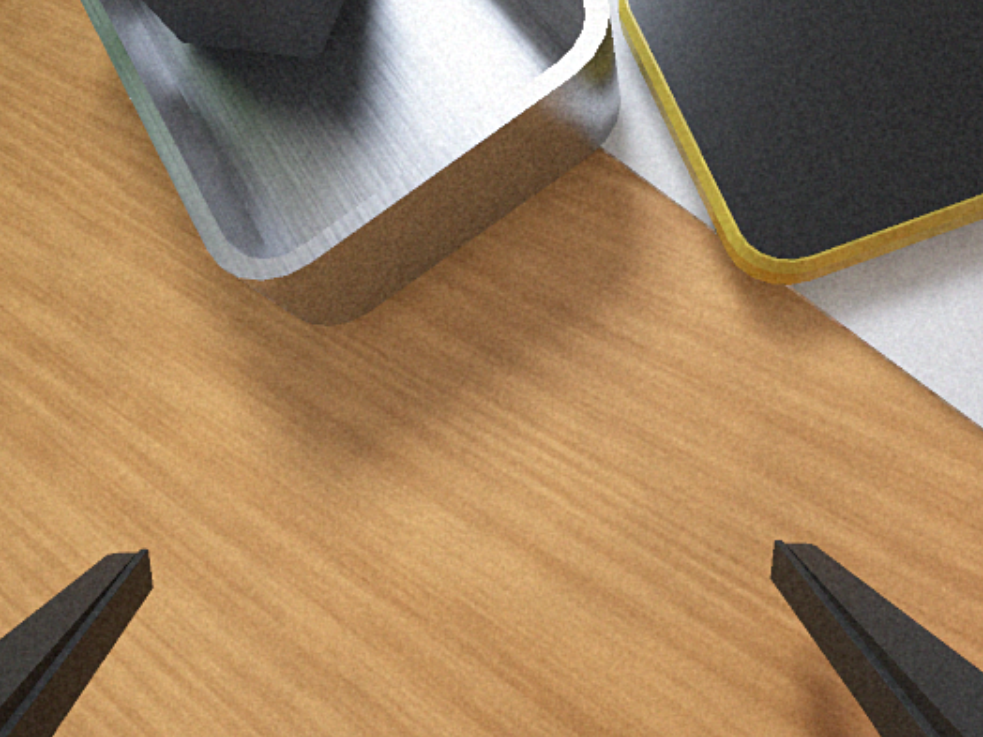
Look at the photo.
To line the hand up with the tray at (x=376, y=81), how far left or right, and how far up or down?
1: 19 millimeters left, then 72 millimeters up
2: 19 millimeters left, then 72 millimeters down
1: 19 millimeters left, then 72 millimeters up
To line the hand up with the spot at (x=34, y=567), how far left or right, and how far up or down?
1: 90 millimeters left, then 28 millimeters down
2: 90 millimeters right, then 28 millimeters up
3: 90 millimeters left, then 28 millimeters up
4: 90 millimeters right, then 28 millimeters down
1: 90 millimeters left, then 28 millimeters down
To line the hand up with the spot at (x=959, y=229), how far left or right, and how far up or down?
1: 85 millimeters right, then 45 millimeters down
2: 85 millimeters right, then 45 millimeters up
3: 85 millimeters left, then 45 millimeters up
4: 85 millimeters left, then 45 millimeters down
2: 85 millimeters right, then 45 millimeters up
